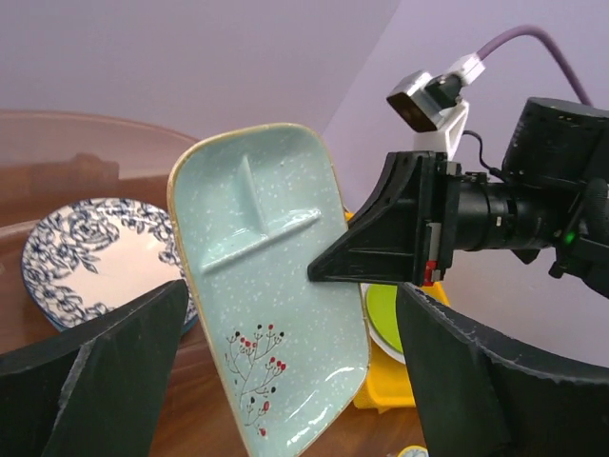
[request] teleop check: sideways distance from claw to the blue-patterned plate at (98, 252), in mm? A rough figure will do. Tell me briefly.
[reply] Looks like 256 mm to the left.
[request] How much further along its pointing direction must the tool tip go to reach the level of the blue-patterned plate at (98, 252), in mm? A rough figure will do. Tell me briefly.
[reply] 209 mm or so.
